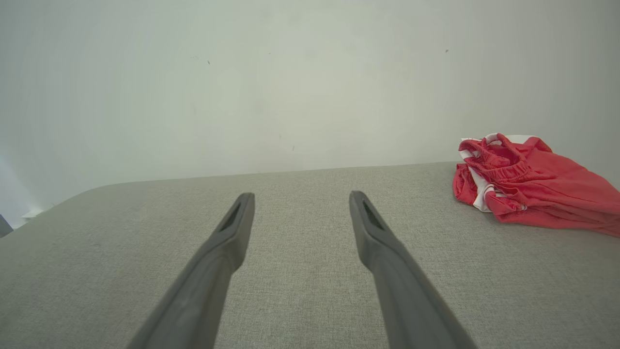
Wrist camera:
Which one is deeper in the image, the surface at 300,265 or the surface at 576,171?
The surface at 576,171, I'd say.

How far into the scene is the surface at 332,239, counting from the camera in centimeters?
The camera is 29.2 cm from the surface at 332,239.

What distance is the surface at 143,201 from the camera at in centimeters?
The depth is 45.0 cm.

